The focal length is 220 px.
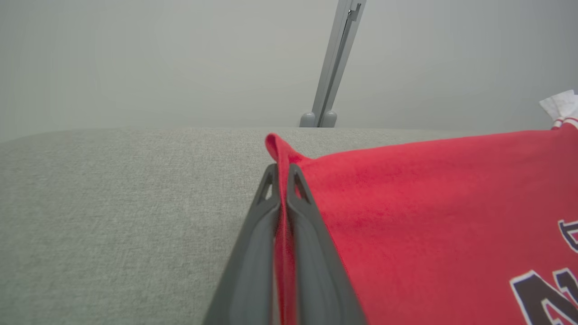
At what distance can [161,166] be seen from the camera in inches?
8.46

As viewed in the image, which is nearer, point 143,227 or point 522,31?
point 143,227

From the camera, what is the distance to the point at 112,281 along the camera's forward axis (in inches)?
5.07

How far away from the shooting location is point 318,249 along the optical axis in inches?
2.57

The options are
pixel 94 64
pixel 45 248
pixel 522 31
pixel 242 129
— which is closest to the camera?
pixel 45 248

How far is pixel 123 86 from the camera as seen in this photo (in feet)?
1.598

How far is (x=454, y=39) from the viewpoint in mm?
553

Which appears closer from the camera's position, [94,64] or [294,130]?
[294,130]

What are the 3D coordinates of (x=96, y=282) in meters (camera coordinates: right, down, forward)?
(-0.115, 0.076, 0.127)

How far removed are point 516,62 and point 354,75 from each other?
50.8 centimetres

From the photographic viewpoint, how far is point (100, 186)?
0.613 feet

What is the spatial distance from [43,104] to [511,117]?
137.9 cm

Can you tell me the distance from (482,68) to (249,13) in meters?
0.664

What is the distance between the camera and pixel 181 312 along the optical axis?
12.2 centimetres

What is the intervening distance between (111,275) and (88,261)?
2.0 centimetres

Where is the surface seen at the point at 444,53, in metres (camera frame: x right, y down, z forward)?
(0.414, -0.274, 0.573)

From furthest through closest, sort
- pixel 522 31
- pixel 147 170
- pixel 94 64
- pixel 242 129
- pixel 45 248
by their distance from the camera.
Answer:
pixel 522 31, pixel 94 64, pixel 242 129, pixel 147 170, pixel 45 248

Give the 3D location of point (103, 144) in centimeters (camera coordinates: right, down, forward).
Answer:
(-20.1, -1.3, 23.6)

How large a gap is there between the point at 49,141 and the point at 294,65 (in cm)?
44.8

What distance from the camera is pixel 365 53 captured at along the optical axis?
1.795 ft

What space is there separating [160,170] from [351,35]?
0.505m

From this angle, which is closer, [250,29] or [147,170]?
[147,170]

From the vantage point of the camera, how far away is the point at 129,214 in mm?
167
